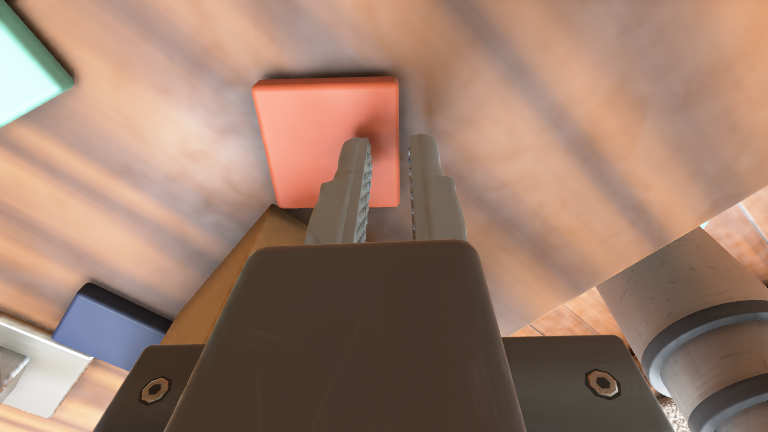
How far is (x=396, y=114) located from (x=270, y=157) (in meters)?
0.061

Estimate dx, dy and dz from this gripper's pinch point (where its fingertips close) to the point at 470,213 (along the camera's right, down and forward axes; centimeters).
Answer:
(4.4, 2.6, 3.9)

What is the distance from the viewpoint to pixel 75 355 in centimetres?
27.6

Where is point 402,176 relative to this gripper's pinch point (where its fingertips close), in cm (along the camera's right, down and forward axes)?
(0.7, 0.7, 2.8)

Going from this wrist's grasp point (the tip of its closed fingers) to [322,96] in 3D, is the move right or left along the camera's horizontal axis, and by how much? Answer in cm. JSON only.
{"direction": "left", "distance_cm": 2.8}

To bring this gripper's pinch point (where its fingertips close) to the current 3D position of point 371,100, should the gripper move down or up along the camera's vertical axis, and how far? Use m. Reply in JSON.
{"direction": "up", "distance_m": 0.021}

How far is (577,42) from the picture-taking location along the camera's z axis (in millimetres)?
156

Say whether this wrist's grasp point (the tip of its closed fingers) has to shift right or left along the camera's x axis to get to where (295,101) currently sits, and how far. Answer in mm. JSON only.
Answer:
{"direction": "left", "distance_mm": 40}

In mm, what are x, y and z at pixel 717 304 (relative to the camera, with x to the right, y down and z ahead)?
(342, 91, 393)

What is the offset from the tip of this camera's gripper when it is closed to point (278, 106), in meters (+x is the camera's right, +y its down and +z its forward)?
(-0.047, -0.020, -0.004)

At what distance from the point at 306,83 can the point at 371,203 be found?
0.207 ft

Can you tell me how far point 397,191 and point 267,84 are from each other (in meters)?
0.075

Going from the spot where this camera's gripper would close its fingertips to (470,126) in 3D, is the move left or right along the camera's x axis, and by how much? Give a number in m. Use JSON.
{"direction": "right", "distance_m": 0.037}

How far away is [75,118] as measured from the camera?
0.181m

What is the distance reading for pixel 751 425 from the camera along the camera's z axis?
1.102ft

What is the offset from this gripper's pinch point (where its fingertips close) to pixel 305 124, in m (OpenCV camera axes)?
(-0.037, -0.013, 0.001)

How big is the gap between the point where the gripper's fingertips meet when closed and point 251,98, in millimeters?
68

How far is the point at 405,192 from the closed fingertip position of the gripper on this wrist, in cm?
3.7

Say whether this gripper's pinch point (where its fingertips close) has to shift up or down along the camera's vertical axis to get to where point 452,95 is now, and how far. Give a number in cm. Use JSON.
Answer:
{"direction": "up", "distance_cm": 2.6}

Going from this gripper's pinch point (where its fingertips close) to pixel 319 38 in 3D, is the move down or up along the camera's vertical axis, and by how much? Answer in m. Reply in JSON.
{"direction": "up", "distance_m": 0.046}
